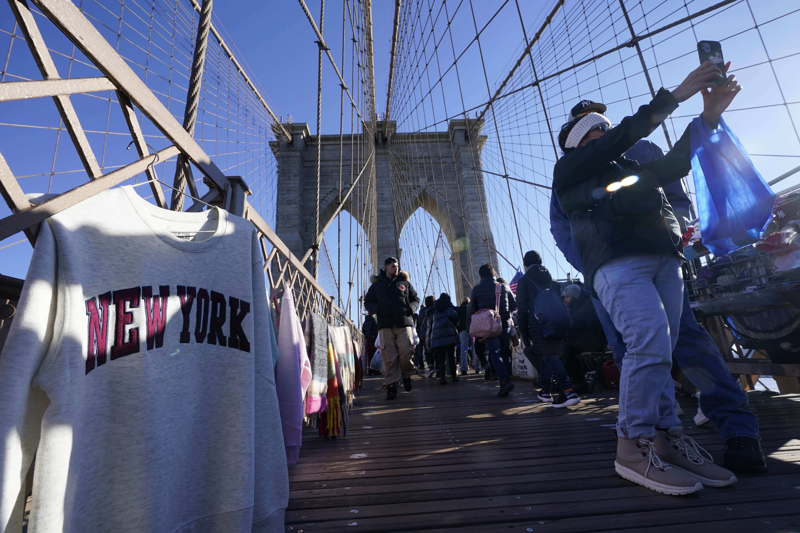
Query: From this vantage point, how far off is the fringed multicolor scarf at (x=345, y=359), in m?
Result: Close to 4.444 m.
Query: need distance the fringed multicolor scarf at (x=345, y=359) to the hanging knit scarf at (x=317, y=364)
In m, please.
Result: ~1.313 m
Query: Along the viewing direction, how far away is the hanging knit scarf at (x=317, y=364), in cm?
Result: The depth is 315.3 cm.
